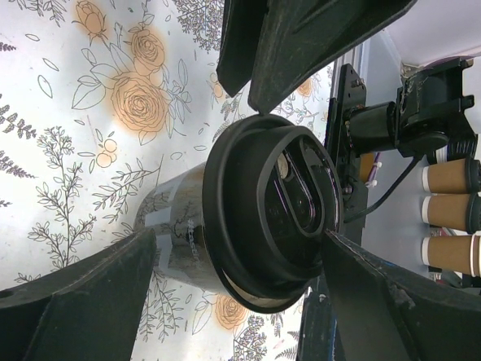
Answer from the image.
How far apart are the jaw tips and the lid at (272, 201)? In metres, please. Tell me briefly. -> From the fingertips, the distance to the lid at (272, 201) comes to 0.027 m.
